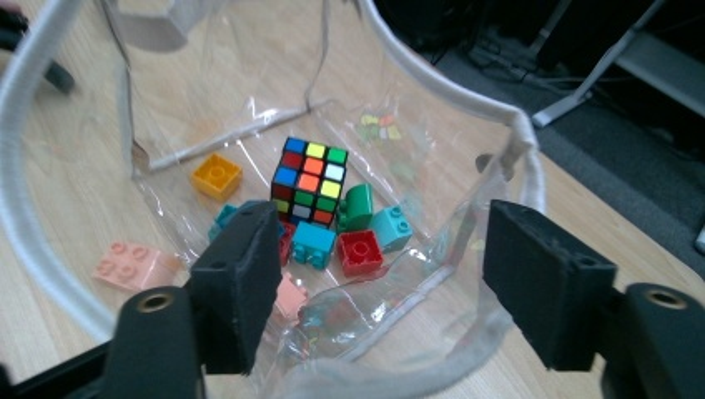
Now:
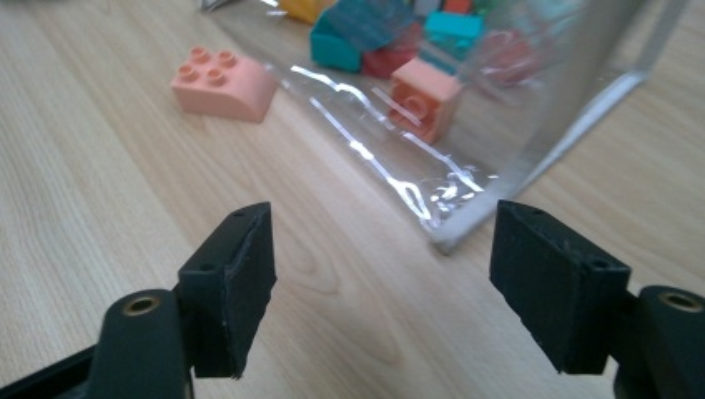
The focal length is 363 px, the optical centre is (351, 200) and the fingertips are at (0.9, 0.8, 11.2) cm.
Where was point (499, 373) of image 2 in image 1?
out of view
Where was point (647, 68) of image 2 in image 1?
[455, 265]
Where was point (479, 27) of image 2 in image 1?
[332, 243]
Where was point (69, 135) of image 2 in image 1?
out of view
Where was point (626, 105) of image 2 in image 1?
[435, 292]
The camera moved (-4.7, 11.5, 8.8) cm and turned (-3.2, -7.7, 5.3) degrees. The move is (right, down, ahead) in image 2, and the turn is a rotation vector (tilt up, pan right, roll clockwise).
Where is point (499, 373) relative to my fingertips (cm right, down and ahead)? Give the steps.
Same point in image 1: out of view, so can't triangulate
Estimated depth: about 13.9 cm
Right of the camera = (x - centre x) * depth / focal length = (499 - 351) * 13.9 / 363 = 5.7 cm
Down from the camera = (y - centre y) * depth / focal length = (373 - 200) * 13.9 / 363 = 6.6 cm
From the fingertips = (right, down, depth) - fingertips = (5.7, 6.6, 13.9) - (0.9, 0.8, 11.2) = (4.8, 5.8, 2.7) cm
Between the fingers? no
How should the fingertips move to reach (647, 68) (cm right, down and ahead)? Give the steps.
Same point in image 1: (455, 265)
Lens distortion: small
Corrected for the turn = (455, 265) rotated by (3.2, 7.7, -5.3) degrees = (514, 234)
Disparity in y = 234 - 68 = 166 px
Pixels from centre = 234 - 200 = 34 px
Depth = (focal length * move down - pixels from centre * move ahead) / disparity = (363 * 11.5 - 34 * 8.8) / 166 = (4174.5 - 299.2) / 166 = 3875.3 / 166 = 23.3 cm
Right of the camera: about 19.3 cm
Down from the camera: about -8.6 cm
From the fingertips = (right, down, depth) - fingertips = (19.3, -8.6, 23.3) - (0.9, 0.8, 11.2) = (18.4, -9.4, 12.1) cm
Between the fingers? no
